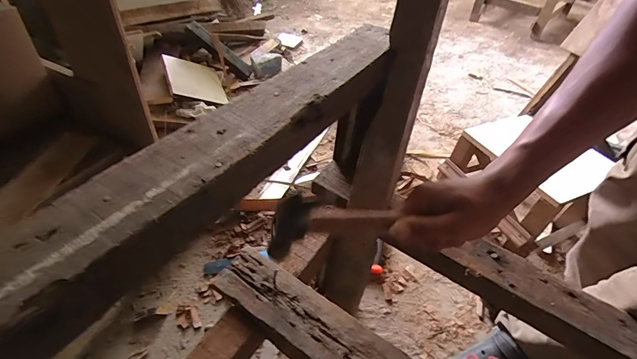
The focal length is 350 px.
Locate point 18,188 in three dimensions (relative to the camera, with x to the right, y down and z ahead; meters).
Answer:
(-0.695, 0.021, 0.807)

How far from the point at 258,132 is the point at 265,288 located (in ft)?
0.614

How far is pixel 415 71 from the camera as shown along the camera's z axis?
36.3 centimetres

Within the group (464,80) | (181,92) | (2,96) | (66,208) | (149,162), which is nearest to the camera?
(66,208)

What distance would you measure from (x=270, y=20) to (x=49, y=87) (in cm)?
122.7

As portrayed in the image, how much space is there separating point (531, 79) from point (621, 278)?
1.700 meters

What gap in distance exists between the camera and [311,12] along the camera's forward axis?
7.397 ft

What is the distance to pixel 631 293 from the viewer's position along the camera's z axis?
0.389m

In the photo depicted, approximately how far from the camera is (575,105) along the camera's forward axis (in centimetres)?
32.5

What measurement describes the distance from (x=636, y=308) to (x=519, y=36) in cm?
228.9

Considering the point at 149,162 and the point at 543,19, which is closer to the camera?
the point at 149,162

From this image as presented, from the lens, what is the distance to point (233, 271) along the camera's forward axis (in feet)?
1.235

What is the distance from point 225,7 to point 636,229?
1.974 meters

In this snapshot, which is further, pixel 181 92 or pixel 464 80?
pixel 464 80

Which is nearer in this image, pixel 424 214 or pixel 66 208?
pixel 66 208

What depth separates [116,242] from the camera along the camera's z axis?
0.177 meters

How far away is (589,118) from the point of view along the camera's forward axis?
0.323 m

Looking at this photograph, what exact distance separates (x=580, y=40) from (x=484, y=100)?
66.0 cm

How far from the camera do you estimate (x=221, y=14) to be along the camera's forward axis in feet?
6.122

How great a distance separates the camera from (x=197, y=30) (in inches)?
55.06

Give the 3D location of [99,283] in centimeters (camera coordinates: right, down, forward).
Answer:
(-11.0, 5.2, 17.5)

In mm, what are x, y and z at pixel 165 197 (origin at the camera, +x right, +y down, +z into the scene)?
(-89, 10, 202)

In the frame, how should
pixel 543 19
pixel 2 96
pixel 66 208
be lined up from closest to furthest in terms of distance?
pixel 66 208, pixel 2 96, pixel 543 19
